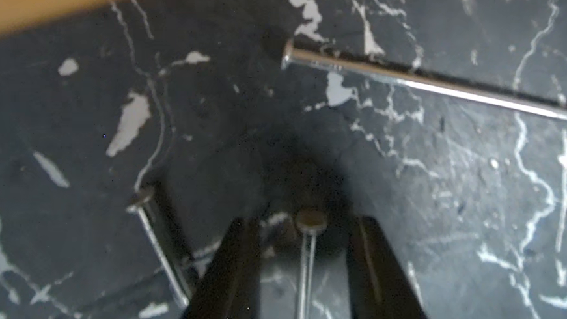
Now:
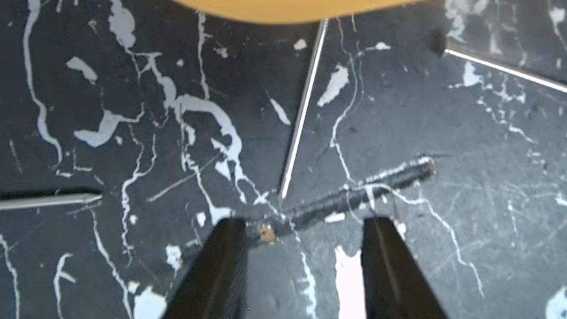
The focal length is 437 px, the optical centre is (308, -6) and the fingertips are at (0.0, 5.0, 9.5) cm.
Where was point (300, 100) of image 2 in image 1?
[80, 150]
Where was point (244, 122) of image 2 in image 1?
out of view
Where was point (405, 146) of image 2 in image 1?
[247, 200]
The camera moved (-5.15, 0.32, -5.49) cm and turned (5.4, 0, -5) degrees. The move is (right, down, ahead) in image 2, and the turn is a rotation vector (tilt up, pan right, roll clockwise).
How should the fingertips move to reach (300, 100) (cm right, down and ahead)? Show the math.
In image 1: (80, 150)
Lens distortion: small
Corrected for the turn = (80, 150) rotated by (-5.4, 0, 5) degrees = (56, 176)
Disparity in x = 56 - 300 = -244 px
Pixels from centre = 56 - 308 = -252 px
Depth = (focal length * move right - pixels from centre * move ahead) / disparity = (437 * (-5.15) - (-252) * (-5.49)) / (-244) = (-2250.55 - 1383.48) / (-244) = -3634.03 / (-244) = 14.9 cm
Right of the camera: about -0.3 cm
Down from the camera: about 3.4 cm
Offset = (right, down, depth) - fingertips = (-0.3, 3.4, 14.9) - (0.0, 5.0, 9.5) = (-0.3, -1.6, 5.4) cm
Between the fingers? no
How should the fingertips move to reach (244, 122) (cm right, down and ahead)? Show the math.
In image 1: out of view, so can't triangulate
Depth: about 14.9 cm
Right of the camera: about -2.2 cm
Down from the camera: about 4.1 cm
Offset = (right, down, depth) - fingertips = (-2.2, 4.1, 14.9) - (0.0, 5.0, 9.5) = (-2.2, -0.9, 5.4) cm
Between the fingers? no
